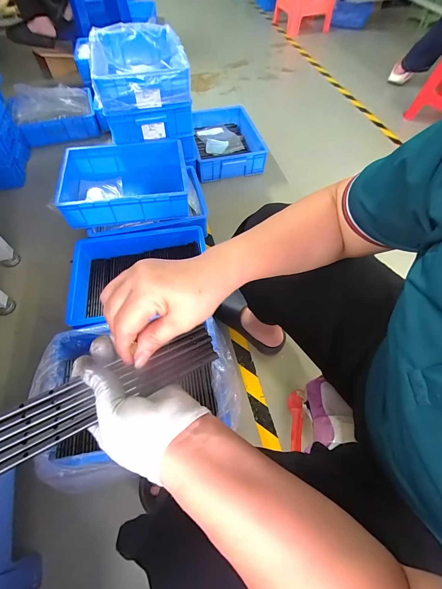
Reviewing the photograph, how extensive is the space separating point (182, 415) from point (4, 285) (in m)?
0.95

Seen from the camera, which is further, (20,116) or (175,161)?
(20,116)

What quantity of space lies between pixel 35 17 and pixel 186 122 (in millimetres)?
1783

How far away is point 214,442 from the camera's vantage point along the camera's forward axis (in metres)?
0.22

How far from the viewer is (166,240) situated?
0.93 meters

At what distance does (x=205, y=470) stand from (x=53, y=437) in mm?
133

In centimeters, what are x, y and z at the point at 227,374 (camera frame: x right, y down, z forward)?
(1.3, 18.8, 66.0)

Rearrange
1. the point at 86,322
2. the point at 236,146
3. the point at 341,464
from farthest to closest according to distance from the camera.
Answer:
1. the point at 236,146
2. the point at 86,322
3. the point at 341,464

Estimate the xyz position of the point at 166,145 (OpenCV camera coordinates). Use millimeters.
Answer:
(-200, -544, 994)

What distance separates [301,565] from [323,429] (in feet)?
1.08

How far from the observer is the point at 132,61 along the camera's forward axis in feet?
3.79

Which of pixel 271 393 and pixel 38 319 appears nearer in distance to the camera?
pixel 271 393

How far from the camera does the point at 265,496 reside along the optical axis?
0.21 m

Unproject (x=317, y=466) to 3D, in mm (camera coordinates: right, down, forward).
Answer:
(114, 205, 338)

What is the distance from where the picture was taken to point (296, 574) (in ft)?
0.61

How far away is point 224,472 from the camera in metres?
0.21

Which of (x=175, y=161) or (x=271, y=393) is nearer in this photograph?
(x=271, y=393)

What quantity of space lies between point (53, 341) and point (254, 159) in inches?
39.27

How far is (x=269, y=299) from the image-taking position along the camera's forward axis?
18.95 inches

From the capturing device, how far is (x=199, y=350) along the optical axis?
300mm

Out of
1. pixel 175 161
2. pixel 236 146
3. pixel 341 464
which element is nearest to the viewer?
pixel 341 464

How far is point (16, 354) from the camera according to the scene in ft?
2.67

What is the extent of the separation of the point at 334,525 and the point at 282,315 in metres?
0.32
